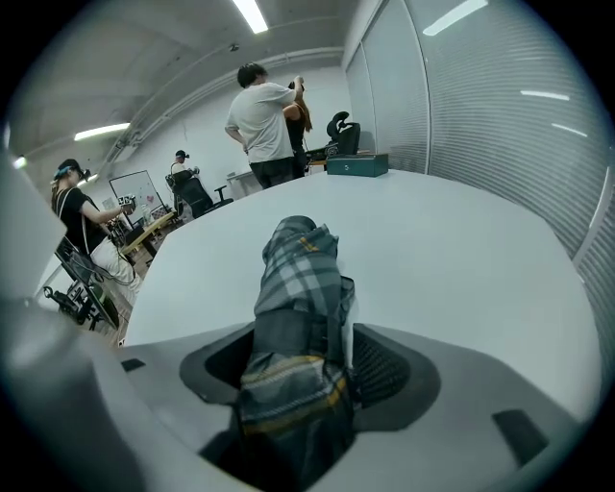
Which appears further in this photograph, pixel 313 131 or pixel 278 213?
pixel 313 131

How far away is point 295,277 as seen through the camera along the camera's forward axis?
91mm

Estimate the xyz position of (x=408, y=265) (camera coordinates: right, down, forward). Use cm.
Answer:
(11.5, 2.1, 14.5)

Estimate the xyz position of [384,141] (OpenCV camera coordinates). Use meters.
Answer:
(0.881, -1.202, 1.325)

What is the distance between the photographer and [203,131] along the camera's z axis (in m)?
2.14

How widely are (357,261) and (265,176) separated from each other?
1.30 meters

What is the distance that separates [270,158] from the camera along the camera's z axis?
1078 millimetres

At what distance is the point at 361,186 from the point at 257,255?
35.8cm

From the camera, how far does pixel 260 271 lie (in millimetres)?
182

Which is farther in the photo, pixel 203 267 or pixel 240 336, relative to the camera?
pixel 203 267

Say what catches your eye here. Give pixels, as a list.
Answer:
- umbrella [298, 280]

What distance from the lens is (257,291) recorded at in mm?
155

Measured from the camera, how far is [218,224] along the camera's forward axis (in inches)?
14.58

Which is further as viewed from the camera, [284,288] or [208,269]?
[208,269]

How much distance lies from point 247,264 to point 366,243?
0.17 metres

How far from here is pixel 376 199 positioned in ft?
1.02

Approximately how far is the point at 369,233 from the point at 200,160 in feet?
12.45

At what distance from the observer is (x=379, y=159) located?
46.0 centimetres
